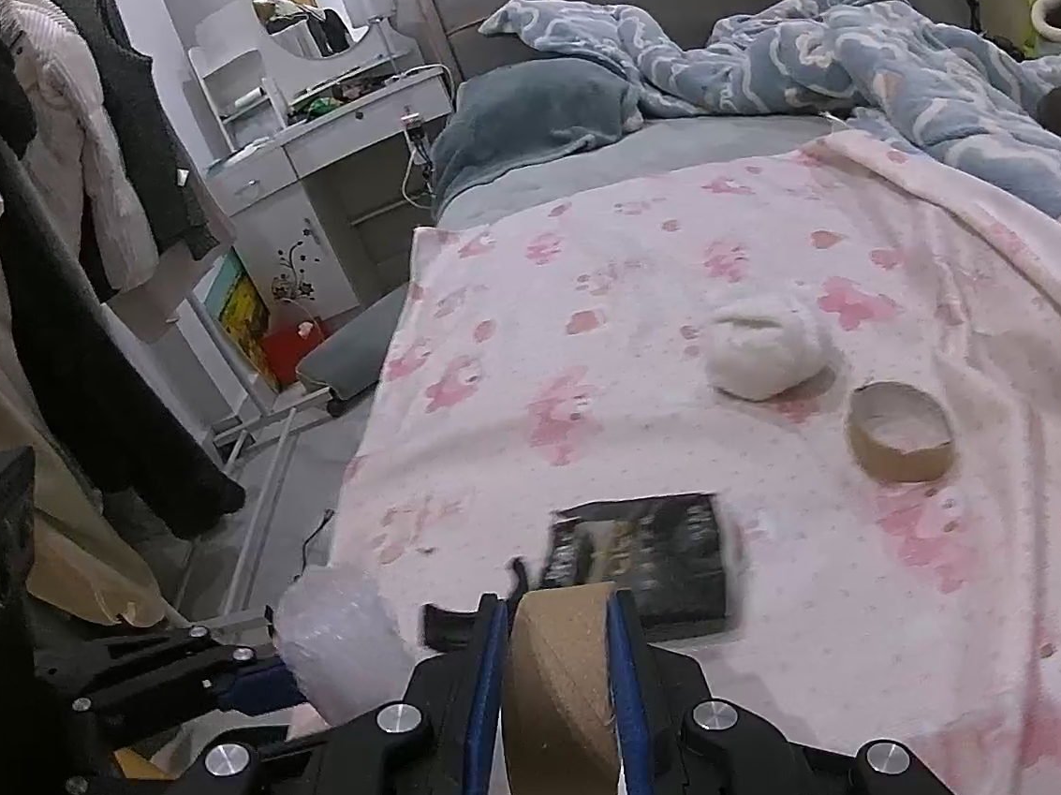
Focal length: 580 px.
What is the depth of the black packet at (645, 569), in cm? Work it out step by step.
Actual span ≈ 7.2 cm
Endpoints: (537, 580), (728, 562)
Apparent span = √((728 − 537)² + (580 − 562)²) = 192 px
Depth = focal length × actual span ÷ apparent span = 580 × 7.2 ÷ 192 = 21.8 cm
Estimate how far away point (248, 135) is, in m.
1.447
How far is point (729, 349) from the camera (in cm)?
27.0
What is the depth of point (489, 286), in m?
0.500
